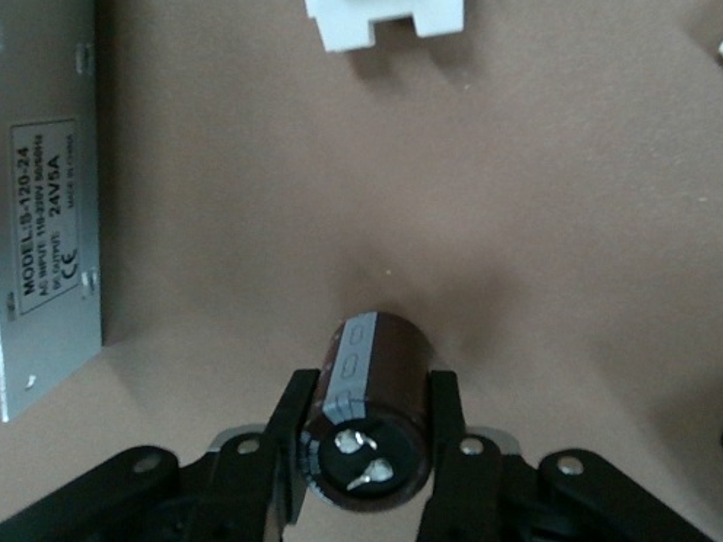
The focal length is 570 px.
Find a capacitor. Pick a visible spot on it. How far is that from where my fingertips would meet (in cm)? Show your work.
Where the fingertips would meet: pixel (372, 426), depth ≈ 16.4 cm
Capacitor: pixel (366, 431), depth ≈ 12.3 cm
Forward = object depth - fingertip depth = 12.3 - 16.4 = -4.1 cm
Right of the fingertips ≈ 0.1 cm
Down from the fingertips ≈ -1.4 cm
Distance = sqrt(forward^2 + right^2 + down^2) = sqrt((-4.1)^2 + 0.1^2 + (-1.4)^2) = 4.3 cm
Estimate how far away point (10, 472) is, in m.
0.189
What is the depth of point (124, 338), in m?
0.171
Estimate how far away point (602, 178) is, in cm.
14.7
